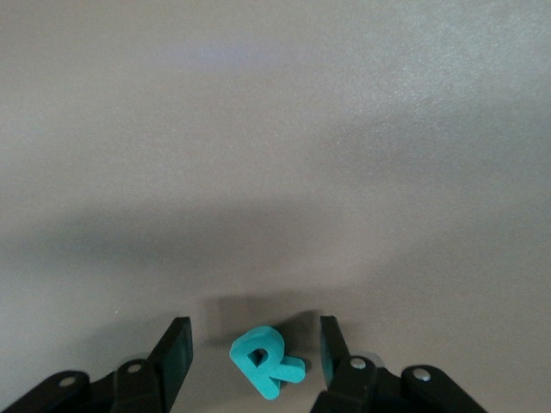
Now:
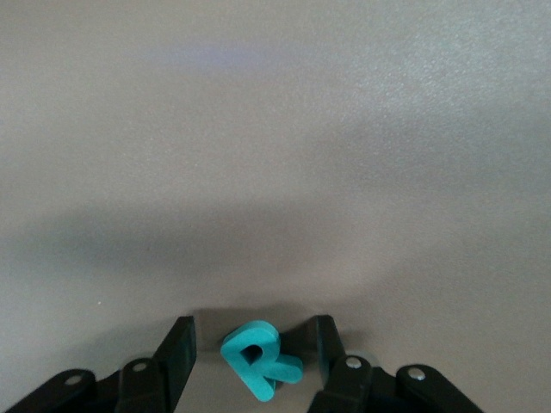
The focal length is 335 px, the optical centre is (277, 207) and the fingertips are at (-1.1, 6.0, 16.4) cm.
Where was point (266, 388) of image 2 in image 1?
[272, 388]
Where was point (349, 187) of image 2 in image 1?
[347, 181]
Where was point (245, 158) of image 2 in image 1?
[245, 157]
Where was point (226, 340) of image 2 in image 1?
[234, 343]
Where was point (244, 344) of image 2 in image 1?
[251, 348]
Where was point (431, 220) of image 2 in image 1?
[425, 212]
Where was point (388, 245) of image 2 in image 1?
[384, 237]
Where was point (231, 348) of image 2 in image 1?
[238, 351]
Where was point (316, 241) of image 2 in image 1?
[314, 234]
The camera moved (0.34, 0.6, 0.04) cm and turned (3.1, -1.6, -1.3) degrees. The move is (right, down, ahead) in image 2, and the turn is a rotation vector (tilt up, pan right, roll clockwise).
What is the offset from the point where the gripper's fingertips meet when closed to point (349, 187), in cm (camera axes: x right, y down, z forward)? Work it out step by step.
Match in image 1: (347, 181)
Lens distortion: small
Without the rotation = (347, 181) rotated by (-3.1, 1.6, 1.3) degrees = (357, 201)
Shift in y = 201 − 187 = 14 px
Pixels from centre = 201 − 207 = -6 px
Depth = (focal length × move down − pixels from centre × move ahead) / shift = (335 × 0.6 − (-6) × 0.04) / 14 = (201 − (-0.24)) / 14 = 201.24 / 14 = 14.4 cm
Right of the camera = (x − centre x) × depth / focal length = (349 − 277) × 14.4 / 335 = 3.1 cm
Down from the camera = (y − centre y) × depth / focal length = (187 − 207) × 14.4 / 335 = -0.9 cm
From the fingertips = (right, down, depth) − fingertips = (3.1, -0.9, 14.4) − (-1.1, 6.0, 16.4) = (4.2, -6.9, -2.0) cm
Is that point where the fingertips would close? no
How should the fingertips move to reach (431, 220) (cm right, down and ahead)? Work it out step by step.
Match in image 1: (425, 212)
Lens distortion: small
Without the rotation = (425, 212) rotated by (-3.1, 1.6, 1.3) degrees = (436, 234)
Shift in y = 234 − 220 = 14 px
Pixels from centre = 234 − 207 = 27 px
Depth = (focal length × move down − pixels from centre × move ahead) / shift = (335 × 0.6 − 27 × 0.04) / 14 = (201 − 1.08) / 14 = 199.92 / 14 = 14.3 cm
Right of the camera = (x − centre x) × depth / focal length = (431 − 277) × 14.3 / 335 = 6.6 cm
Down from the camera = (y − centre y) × depth / focal length = (220 − 207) × 14.3 / 335 = 0.6 cm
From the fingertips = (right, down, depth) − fingertips = (6.6, 0.6, 14.3) − (-1.1, 6.0, 16.4) = (7.7, -5.4, -2.1) cm
Is that point where the fingertips would close? no
